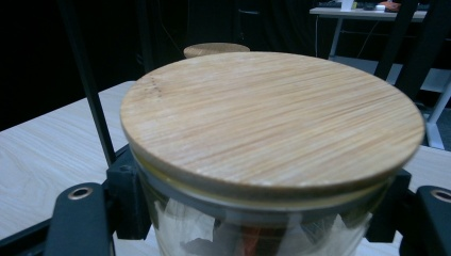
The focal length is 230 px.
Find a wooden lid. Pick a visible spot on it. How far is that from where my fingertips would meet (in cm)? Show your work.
Where the fingertips would meet: pixel (243, 141), depth: about 11.2 cm
Wooden lid: pixel (268, 125), depth: about 5.6 cm
Forward = object depth - fingertip depth = 5.6 - 11.2 = -5.6 cm
Right of the fingertips: about 0.2 cm
Down from the fingertips: about -0.7 cm
Total distance = sqrt(forward^2 + right^2 + down^2) = sqrt((-5.6)^2 + 0.2^2 + (-0.7)^2) = 5.6 cm
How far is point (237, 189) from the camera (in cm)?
4.2
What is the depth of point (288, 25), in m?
1.863
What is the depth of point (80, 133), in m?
0.412
